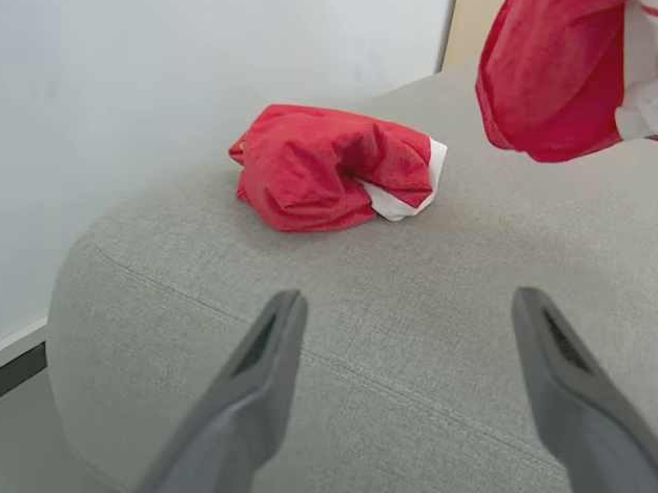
the red garment near (338, 165) broader than 0.2 m
No.
Give the true size of the red garment near (338, 165) along its longest axis. Tell me briefly.
Probably 0.152 m.
Give me the range from the camera to the red garment near (338, 165). Tell me briefly.
0.380 m, roughly.
